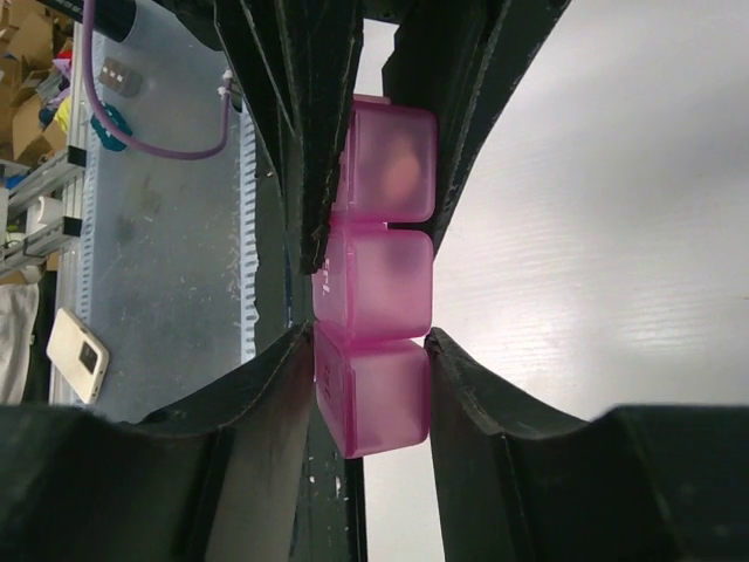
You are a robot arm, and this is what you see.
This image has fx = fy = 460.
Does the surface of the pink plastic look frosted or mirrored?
Frosted
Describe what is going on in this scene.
A black gripper is holding a pink plastic container made of a row of small compartments above a pale surface. To the left there is a grey work area with a purple cable and a white handheld device with a dark screen. Cardboard boxes and other clutter are in the background.
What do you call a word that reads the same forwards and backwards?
A palindrome
How much distance separates the camera from the pill box located at (x=375, y=293)?
~0.103 m.
